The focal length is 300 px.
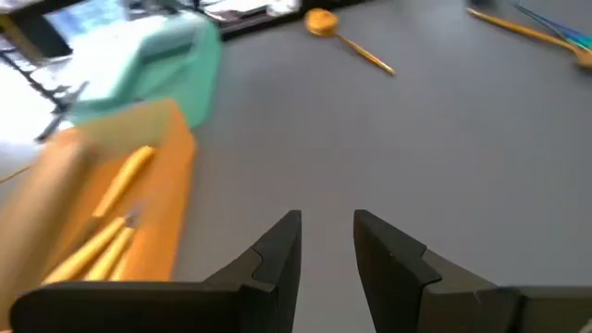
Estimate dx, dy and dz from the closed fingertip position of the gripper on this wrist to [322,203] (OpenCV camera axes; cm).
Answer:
(1.3, 1.5, 18.9)

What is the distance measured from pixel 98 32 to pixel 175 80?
121.89 inches

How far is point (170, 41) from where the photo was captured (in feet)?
1.881

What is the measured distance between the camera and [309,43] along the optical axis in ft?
1.603

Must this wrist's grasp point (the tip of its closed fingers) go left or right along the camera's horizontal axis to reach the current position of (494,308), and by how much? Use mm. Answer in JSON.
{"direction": "right", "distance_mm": 16}

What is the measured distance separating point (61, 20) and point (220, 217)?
11.427 ft

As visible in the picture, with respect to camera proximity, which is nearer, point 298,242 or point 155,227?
point 298,242

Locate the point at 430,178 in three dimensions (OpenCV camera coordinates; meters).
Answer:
(0.125, 0.008, 0.284)

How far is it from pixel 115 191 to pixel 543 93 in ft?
1.645

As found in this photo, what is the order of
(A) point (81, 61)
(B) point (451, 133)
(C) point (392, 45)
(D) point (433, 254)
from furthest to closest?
(A) point (81, 61) > (C) point (392, 45) > (B) point (451, 133) > (D) point (433, 254)

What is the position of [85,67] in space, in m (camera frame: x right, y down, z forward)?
(-1.937, -0.923, 2.691)

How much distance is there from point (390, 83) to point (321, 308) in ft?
0.914

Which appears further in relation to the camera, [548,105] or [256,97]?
[256,97]

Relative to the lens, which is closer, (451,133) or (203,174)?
(451,133)

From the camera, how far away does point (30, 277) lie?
320 millimetres

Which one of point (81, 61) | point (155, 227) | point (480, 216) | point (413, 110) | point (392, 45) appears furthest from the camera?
point (81, 61)

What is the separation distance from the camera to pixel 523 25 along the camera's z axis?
377 mm

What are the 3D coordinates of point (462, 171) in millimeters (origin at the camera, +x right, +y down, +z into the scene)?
(154, 2, 279)

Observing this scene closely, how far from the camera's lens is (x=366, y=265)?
0.295ft

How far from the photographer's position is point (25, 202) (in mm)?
338

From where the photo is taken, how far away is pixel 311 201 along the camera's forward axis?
0.996ft

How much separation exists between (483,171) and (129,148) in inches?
17.22

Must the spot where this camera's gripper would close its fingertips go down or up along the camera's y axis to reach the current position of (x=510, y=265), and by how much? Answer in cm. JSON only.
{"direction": "down", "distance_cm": 5.3}

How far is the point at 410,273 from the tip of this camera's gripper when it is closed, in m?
0.048

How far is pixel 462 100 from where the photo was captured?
0.331 m

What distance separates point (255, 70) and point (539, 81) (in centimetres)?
37.2

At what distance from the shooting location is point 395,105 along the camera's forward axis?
35.3cm
